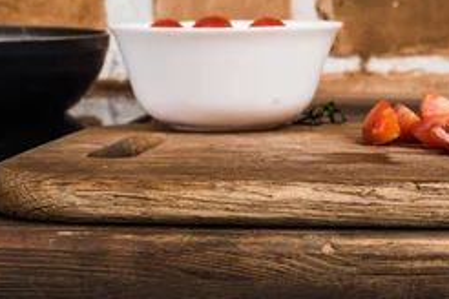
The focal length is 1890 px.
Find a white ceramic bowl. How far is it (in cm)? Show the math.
Position in the image: (225, 72)
Edge pixels: (128, 73), (322, 70)
Size in pixels = √((322 − 128)² + (73 − 70)²) = 194 px
Real size ≈ 10.8 cm
Distance = focal length × real size ÷ size in pixels = 1890 × 10.8 ÷ 194 = 105.2 cm
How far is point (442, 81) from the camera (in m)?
1.30
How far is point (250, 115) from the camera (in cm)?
106.2
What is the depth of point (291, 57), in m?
1.07
